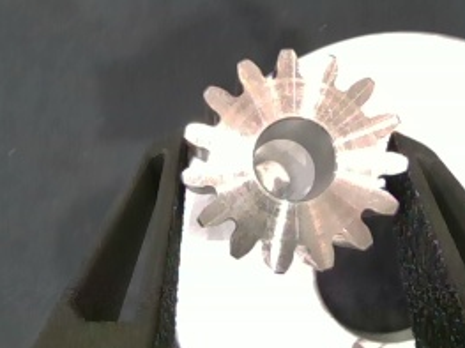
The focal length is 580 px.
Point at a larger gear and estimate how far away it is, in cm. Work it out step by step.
Position in the image: (294, 163)
Edge pixels: (187, 140), (383, 181)
Size in pixels = sqrt((383 - 187)^2 + (181 - 140)^2) = 200 px
Real size ≈ 3.8 cm
Depth = focal length * real size / size in pixels = 580 * 3.8 / 200 = 11.0 cm
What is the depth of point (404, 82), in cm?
16.8
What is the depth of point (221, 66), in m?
0.170
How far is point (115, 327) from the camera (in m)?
0.074
